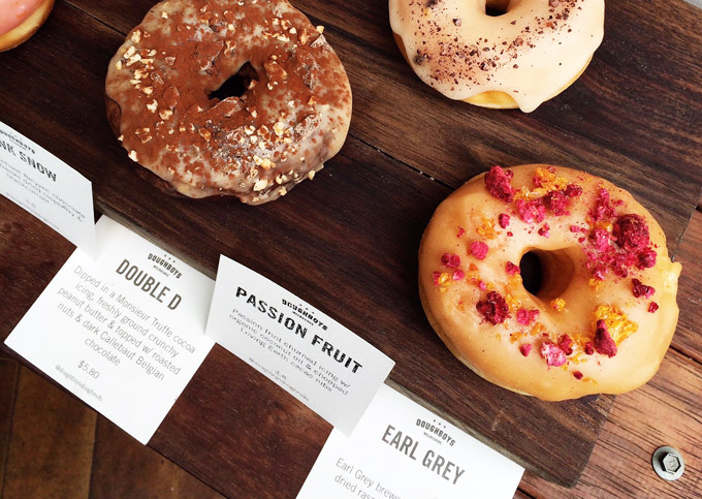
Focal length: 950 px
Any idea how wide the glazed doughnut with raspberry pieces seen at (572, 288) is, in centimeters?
9.1 cm
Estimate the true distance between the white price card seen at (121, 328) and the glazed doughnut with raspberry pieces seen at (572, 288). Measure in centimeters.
16.4 cm
